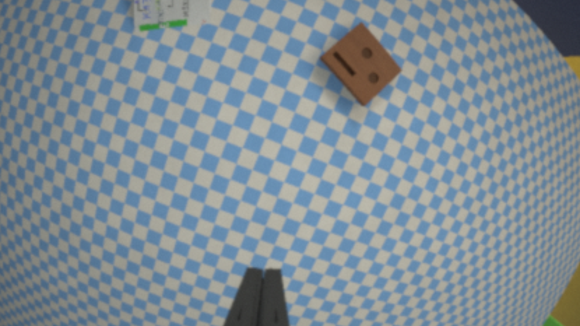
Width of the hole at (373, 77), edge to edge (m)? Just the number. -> 0.01
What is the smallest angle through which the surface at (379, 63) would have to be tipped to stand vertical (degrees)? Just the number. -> 89
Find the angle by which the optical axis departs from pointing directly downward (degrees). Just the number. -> 12
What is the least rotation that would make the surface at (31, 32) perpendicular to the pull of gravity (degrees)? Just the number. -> 0
